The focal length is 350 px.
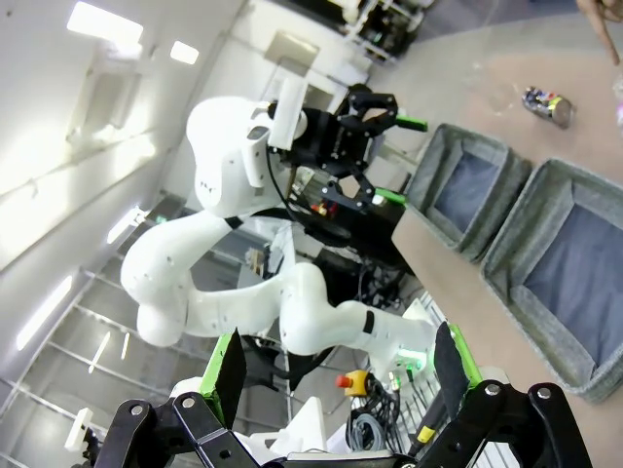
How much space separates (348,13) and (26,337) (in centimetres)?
520.6

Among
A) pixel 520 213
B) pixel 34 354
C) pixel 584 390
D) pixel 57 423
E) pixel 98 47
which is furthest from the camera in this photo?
pixel 34 354

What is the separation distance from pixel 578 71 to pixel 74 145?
9.415 ft

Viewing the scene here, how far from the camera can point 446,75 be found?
106.10 inches

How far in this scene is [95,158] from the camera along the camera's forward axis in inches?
103.73

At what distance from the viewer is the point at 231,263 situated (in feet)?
16.679

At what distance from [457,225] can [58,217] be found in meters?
2.844

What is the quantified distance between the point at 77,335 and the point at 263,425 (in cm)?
201.4

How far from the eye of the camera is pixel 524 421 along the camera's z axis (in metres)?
0.081

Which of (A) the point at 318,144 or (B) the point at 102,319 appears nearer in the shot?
(A) the point at 318,144

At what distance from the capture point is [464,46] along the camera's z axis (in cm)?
253.1

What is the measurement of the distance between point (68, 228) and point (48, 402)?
1.528 metres

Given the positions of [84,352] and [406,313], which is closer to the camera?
[406,313]

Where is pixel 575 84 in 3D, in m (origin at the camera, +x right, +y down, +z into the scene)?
(0.486, -0.291, 0.488)

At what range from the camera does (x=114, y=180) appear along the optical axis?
10.792 feet

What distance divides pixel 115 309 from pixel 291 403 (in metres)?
2.093

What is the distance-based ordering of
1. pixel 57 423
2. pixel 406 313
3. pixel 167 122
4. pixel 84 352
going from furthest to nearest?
pixel 167 122
pixel 84 352
pixel 57 423
pixel 406 313

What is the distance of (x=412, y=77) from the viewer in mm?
3438

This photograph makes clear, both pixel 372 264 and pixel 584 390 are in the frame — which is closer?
pixel 584 390

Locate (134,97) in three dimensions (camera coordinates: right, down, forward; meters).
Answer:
(-1.720, -1.363, 2.887)

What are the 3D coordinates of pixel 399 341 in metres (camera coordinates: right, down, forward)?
(0.207, 0.250, 0.837)

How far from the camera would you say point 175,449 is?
0.095m

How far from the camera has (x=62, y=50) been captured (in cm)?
147.9
